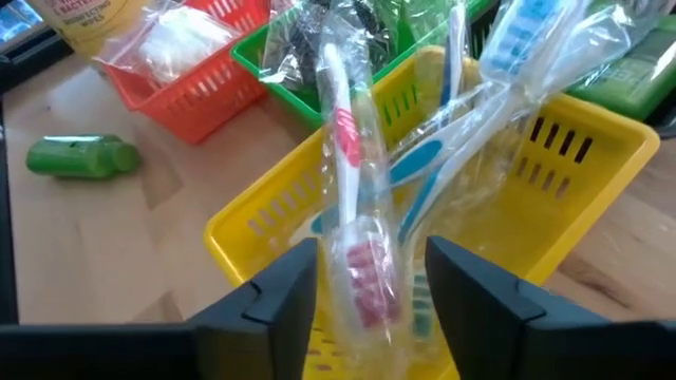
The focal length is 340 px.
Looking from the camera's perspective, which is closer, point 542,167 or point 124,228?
point 542,167

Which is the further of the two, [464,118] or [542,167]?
[542,167]

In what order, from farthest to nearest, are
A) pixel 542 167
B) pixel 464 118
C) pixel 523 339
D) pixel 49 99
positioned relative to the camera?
1. pixel 49 99
2. pixel 542 167
3. pixel 464 118
4. pixel 523 339

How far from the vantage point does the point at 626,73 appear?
0.184 meters

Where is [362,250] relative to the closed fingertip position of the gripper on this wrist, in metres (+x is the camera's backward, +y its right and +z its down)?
(-0.014, -0.004, 0.004)

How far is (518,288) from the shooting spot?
70 mm

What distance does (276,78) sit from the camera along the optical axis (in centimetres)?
20.4

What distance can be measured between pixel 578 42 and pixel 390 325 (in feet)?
0.421

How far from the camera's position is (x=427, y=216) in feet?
0.474

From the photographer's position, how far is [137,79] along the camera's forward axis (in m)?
0.255

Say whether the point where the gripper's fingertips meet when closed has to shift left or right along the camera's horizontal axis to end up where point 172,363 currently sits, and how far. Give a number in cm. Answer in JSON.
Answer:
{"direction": "left", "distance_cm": 2.8}

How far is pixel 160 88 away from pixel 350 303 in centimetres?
23.3

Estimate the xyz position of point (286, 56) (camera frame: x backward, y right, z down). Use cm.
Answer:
(-21.5, -3.7, -8.4)

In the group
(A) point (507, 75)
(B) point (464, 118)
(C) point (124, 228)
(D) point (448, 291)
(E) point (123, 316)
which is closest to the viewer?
(D) point (448, 291)

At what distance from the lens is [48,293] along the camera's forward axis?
9.09 inches

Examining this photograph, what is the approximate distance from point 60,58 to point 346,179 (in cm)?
51.0

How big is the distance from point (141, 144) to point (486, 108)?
0.947 feet

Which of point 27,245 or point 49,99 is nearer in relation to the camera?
point 27,245

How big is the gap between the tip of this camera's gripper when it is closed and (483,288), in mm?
43

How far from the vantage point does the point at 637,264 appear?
15.3 cm

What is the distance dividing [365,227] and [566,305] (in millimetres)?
73

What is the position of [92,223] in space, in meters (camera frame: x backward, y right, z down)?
(-0.259, -0.194, 0.026)

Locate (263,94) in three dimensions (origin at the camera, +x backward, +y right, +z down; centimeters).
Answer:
(-28.6, -6.8, -8.0)

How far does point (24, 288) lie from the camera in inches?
9.42

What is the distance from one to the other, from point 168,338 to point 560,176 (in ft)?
0.585

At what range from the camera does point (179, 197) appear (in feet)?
0.825

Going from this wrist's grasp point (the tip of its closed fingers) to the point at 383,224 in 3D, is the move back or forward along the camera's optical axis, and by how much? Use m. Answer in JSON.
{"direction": "forward", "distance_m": 0.022}
